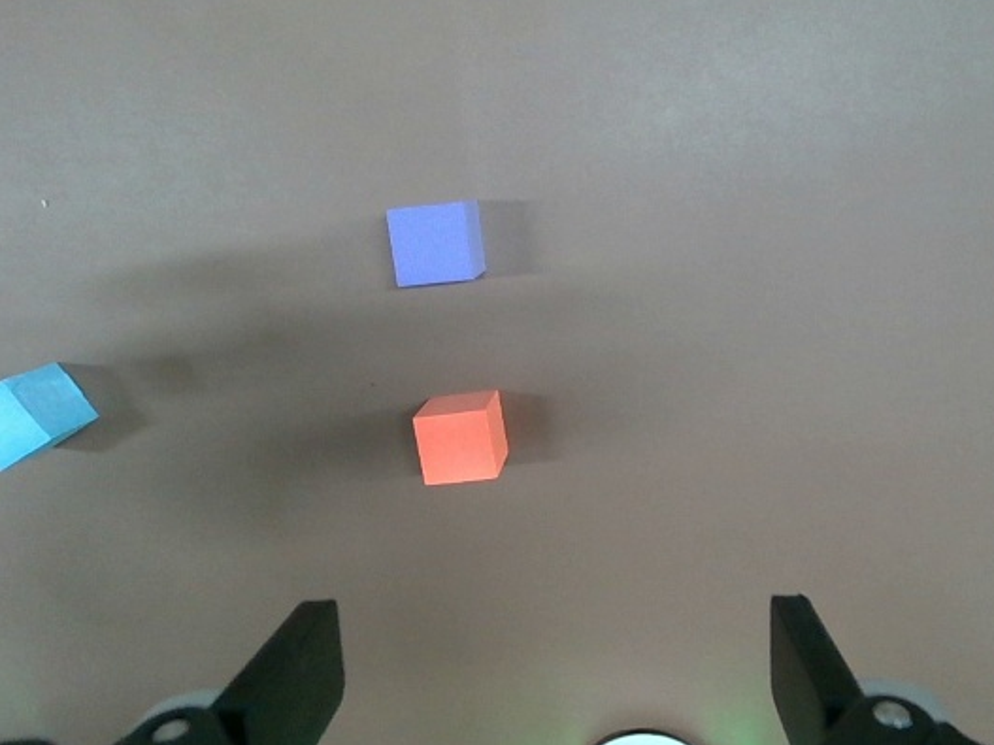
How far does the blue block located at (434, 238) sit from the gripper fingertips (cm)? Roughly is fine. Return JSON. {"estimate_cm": 43}
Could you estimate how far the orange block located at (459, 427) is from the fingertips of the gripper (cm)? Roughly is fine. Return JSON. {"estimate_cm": 44}
